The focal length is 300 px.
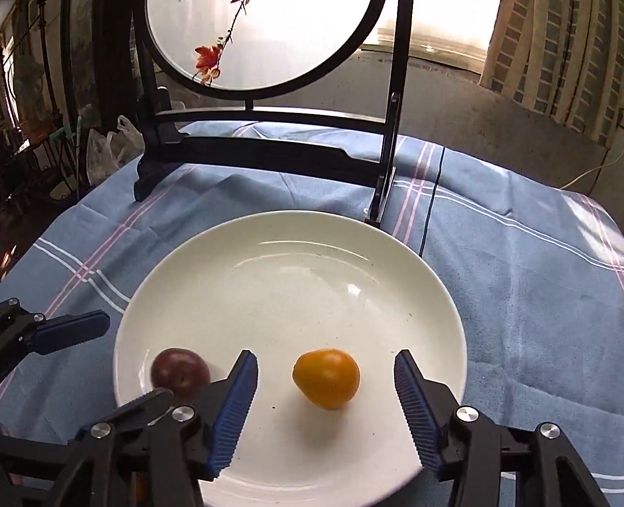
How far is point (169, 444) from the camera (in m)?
0.06

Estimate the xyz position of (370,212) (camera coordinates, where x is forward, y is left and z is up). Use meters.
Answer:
(0.299, -0.059, 0.042)

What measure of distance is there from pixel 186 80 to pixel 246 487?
41.2cm

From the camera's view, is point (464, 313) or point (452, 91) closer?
point (464, 313)

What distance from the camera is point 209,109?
1.120 ft

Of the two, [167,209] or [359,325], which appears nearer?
[359,325]

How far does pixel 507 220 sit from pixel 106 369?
485 mm

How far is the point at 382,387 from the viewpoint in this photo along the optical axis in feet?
0.61

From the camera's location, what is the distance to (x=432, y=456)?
64 mm

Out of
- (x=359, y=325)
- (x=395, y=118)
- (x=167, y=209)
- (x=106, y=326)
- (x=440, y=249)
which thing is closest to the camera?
(x=106, y=326)

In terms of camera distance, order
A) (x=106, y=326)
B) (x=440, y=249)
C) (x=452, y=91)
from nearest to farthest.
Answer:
1. (x=106, y=326)
2. (x=440, y=249)
3. (x=452, y=91)

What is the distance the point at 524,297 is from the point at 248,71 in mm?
386

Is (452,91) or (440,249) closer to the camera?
(440,249)

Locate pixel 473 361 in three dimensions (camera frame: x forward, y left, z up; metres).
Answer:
(0.200, -0.129, -0.084)

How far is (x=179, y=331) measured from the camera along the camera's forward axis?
0.717ft

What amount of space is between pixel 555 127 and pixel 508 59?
298 mm

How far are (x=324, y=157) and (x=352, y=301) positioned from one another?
18.2cm

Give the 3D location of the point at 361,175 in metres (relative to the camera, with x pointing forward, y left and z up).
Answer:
(0.331, -0.056, 0.090)

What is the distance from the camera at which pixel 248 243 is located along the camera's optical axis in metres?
0.28

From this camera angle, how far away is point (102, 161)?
940 millimetres

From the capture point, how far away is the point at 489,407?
0.17 metres

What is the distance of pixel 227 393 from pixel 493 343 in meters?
0.22

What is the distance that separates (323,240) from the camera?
0.905 feet
